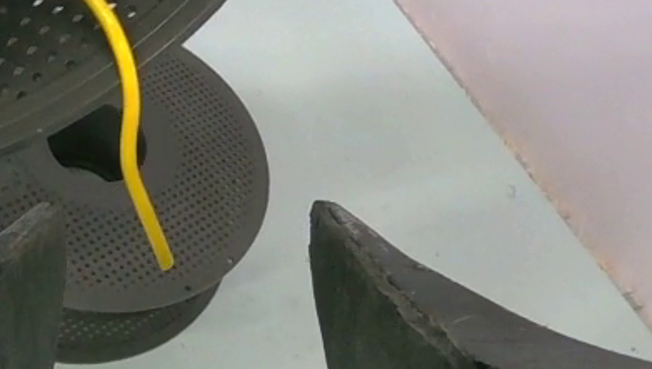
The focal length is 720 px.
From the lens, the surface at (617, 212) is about 629 mm away.
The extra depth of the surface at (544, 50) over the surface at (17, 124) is 534 mm.
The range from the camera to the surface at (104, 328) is 367 mm.
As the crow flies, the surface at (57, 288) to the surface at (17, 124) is 32 mm.
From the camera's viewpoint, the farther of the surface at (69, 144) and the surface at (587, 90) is the surface at (587, 90).
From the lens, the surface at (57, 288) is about 126 mm away.
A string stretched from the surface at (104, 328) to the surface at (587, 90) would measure 442 mm.
